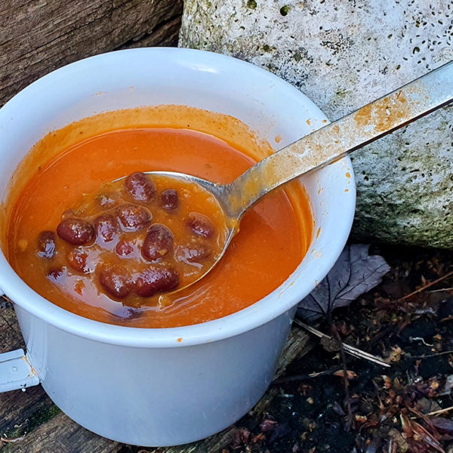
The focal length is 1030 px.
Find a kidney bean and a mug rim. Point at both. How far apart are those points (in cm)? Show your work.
Kidney bean: at (155, 281), depth ≈ 27.4 cm
Mug rim: at (149, 334), depth ≈ 24.0 cm
Difference in the image plane ≈ 1.1 cm
Depth difference = 27.4 - 24.0 = 3.4 cm
Straight-line distance = sqrt(difference in the image plane^2 + depth difference^2) = sqrt(1.1^2 + 3.4^2) = 3.6 cm
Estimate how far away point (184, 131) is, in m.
0.321
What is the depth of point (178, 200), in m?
0.299
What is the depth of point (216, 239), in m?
0.289
